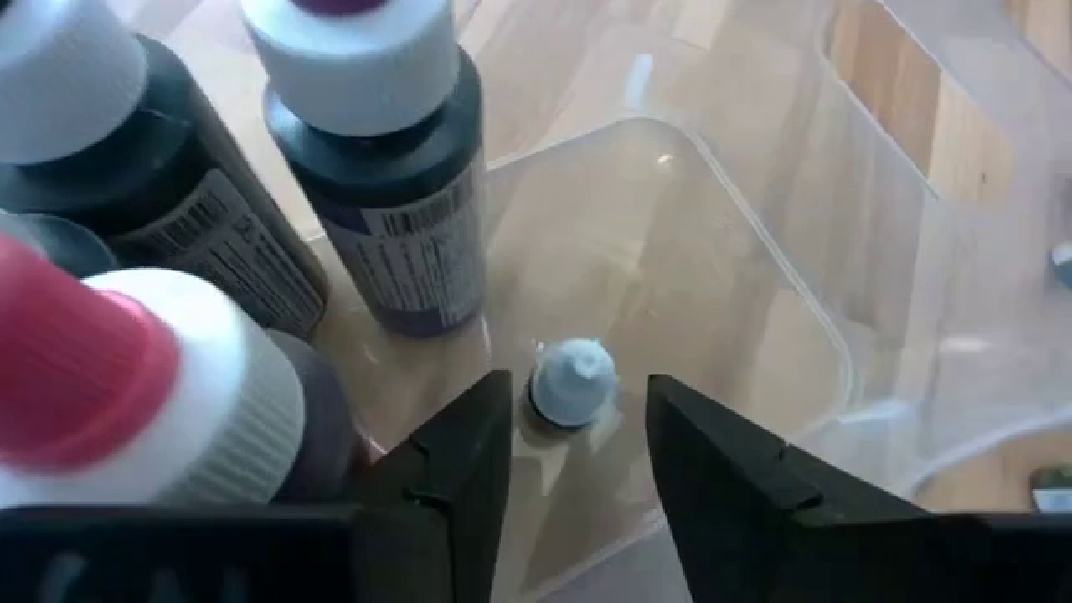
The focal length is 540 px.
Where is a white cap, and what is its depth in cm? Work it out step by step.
Position in the image: (359, 66)
Endpoints: (265, 67), (458, 67)
Size in the image = 458 − 265 = 193 px
Physical size ≈ 2.8 cm
Depth = focal length × physical size / size in the image = 540 × 2.8 / 193 = 7.8 cm
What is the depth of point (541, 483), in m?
0.15
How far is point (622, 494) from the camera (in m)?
0.15
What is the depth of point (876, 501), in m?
0.06
